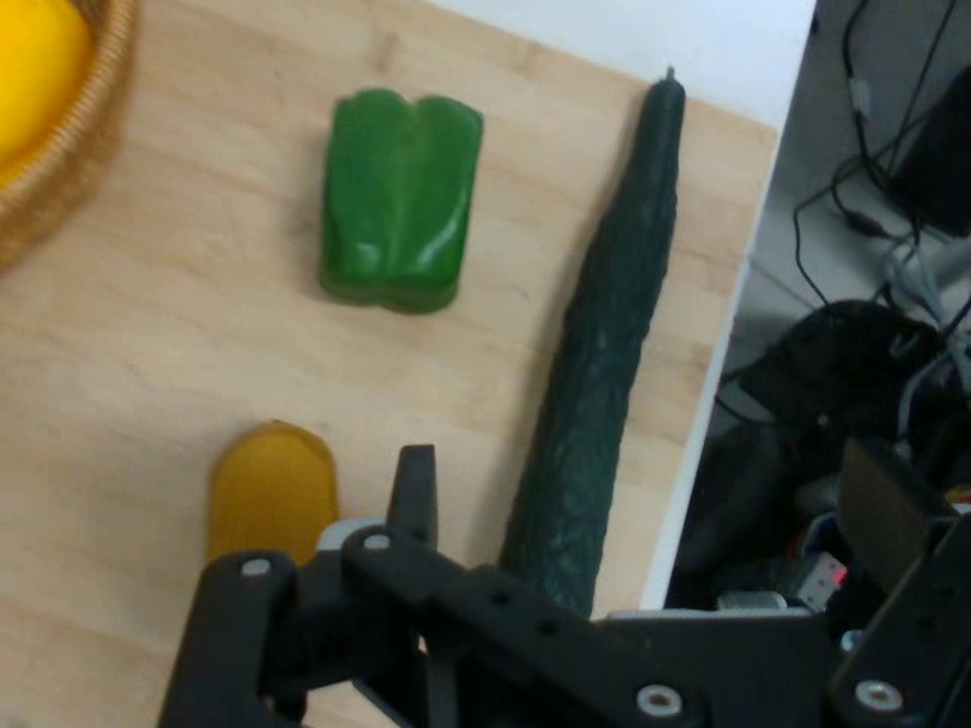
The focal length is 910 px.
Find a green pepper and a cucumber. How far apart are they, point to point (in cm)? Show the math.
Green pepper: at (396, 200), depth ≈ 34.6 cm
Cucumber: at (600, 393), depth ≈ 36.1 cm
Gap in the image plane ≈ 10.7 cm
Depth gap = 36.1 − 34.6 = 1.5 cm
Straight-line distance = √(gap in the image plane² + depth gap²) = √(10.7² + 1.5²) = 10.8 cm
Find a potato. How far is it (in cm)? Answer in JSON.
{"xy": [270, 489], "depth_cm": 31.8}
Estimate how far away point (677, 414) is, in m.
0.40
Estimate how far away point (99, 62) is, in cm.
32.9
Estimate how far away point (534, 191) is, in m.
0.42
